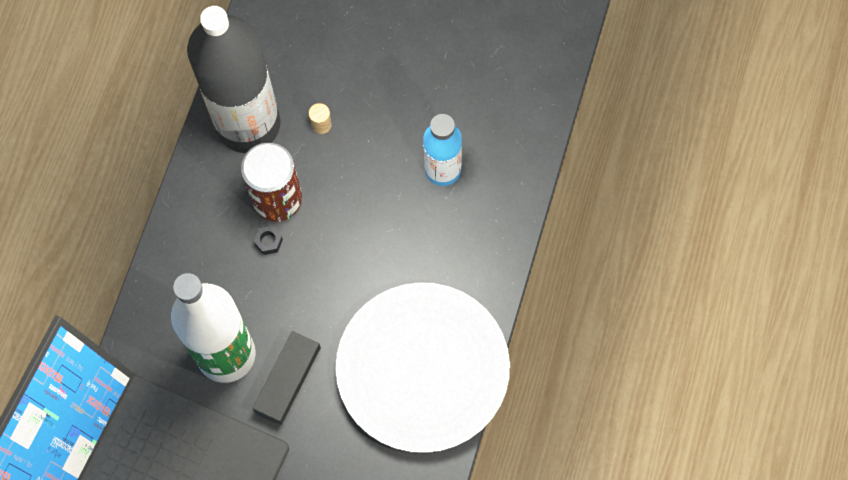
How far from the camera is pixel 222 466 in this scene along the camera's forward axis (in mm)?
1879

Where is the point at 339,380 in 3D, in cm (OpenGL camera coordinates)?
(-10.6, -17.7, -190.1)

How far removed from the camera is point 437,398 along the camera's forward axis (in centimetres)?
191.0

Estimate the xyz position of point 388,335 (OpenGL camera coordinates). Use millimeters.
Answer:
(-46, -123, -1937)

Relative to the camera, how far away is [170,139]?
2.822m

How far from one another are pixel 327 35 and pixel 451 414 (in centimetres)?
55.8

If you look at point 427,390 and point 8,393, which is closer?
point 427,390

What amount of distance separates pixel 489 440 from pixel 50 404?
103.4 cm

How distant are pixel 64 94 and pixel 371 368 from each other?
119.9cm

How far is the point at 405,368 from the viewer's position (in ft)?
6.308

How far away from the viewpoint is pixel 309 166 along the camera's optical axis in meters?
2.017

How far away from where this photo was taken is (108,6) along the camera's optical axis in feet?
9.553

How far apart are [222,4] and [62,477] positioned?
1.305 metres

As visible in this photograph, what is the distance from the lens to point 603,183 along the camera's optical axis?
2780 millimetres

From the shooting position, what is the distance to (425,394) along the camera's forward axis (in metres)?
1.912

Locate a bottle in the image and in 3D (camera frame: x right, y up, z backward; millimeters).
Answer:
[233, 80], at (-228, 191, -1807)
